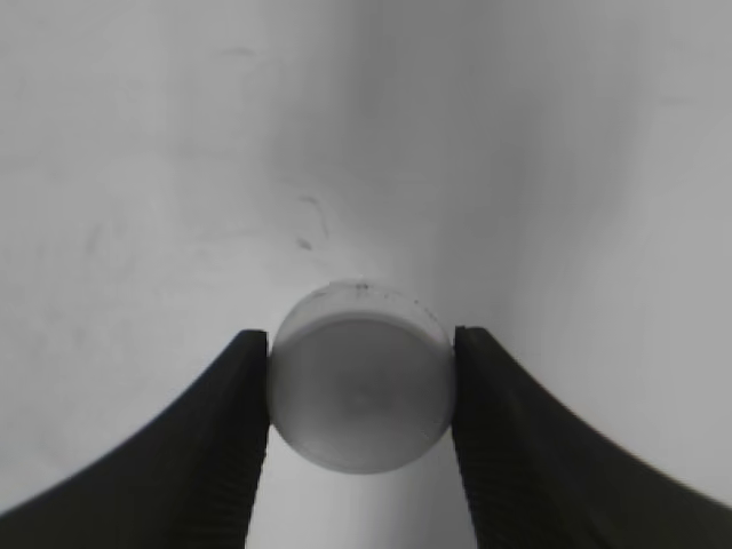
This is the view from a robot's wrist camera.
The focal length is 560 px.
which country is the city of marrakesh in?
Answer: marrakesh is in morocco.
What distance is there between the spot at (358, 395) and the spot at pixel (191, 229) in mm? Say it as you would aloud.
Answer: Ninety-three millimetres.
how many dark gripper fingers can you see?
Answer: there are two dark gripper fingers.
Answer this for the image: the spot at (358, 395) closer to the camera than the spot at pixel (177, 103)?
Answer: Yes.
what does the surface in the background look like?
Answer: pale grey with faint smudges
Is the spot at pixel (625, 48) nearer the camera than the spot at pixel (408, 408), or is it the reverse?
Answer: The spot at pixel (408, 408).
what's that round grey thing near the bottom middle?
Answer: it's a smooth, rounded grey object with a lighter rim along its top, but it's hard to say exactly what it is.
